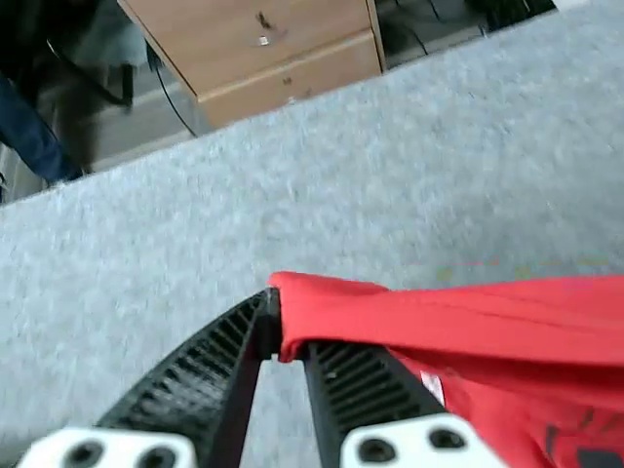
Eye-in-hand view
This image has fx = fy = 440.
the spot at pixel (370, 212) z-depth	334 mm
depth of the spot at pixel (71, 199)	485 mm
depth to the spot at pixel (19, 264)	476 mm
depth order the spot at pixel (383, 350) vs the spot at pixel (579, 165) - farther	the spot at pixel (579, 165)
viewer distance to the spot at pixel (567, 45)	324 mm
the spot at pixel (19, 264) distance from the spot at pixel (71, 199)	88 mm
